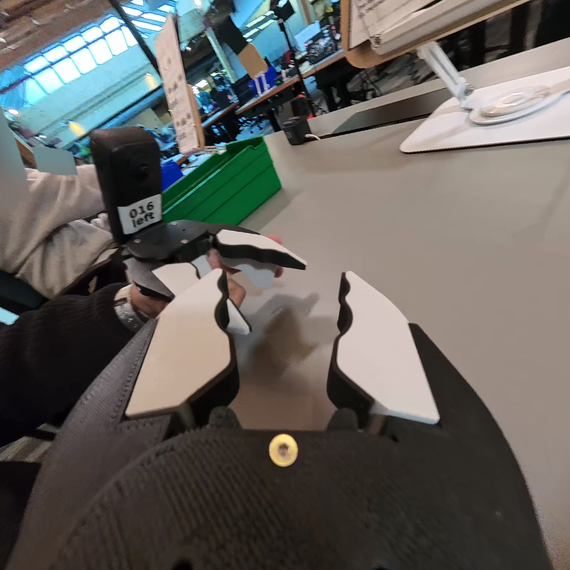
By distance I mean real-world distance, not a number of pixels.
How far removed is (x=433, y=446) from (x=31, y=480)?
378 mm

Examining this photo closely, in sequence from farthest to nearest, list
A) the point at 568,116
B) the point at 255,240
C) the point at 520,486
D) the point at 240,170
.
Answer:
the point at 240,170, the point at 568,116, the point at 255,240, the point at 520,486

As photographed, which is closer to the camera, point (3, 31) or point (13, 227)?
point (13, 227)

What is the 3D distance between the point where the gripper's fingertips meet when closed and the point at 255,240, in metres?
0.09

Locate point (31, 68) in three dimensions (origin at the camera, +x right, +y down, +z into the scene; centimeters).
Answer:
(-474.8, -406.4, 448.1)

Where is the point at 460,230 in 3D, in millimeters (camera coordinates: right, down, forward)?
(163, -51, 223)

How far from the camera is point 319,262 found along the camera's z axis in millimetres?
289

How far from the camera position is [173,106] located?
3.805 ft

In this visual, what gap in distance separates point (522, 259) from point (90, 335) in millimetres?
433

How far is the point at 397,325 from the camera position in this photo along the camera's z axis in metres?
0.09

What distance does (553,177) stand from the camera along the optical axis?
213 mm

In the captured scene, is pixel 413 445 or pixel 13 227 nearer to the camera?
pixel 413 445

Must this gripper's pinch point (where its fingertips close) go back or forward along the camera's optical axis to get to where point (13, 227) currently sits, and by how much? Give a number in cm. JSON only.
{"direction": "forward", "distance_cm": 54.0}

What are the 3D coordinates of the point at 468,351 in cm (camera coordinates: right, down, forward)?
(12.0, 4.3, 15.7)

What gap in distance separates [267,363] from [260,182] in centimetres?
37.4

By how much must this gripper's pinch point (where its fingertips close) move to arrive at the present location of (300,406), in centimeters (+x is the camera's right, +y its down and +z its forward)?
(1.2, 10.1, 3.9)

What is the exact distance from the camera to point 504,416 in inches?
5.07

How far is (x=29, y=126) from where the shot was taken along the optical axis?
186.40 inches

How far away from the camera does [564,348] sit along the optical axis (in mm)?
136

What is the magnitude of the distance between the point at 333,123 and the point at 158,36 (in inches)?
40.19

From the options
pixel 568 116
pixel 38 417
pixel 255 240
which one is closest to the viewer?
pixel 255 240

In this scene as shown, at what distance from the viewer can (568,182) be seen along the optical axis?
0.20 meters

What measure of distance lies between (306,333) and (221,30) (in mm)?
3008

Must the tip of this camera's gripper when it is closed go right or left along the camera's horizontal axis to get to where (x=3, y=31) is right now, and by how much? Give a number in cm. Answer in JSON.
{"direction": "left", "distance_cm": 437.6}

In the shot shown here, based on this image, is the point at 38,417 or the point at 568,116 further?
the point at 38,417

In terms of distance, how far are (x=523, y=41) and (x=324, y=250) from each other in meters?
2.01

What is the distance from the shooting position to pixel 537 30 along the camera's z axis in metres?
1.41
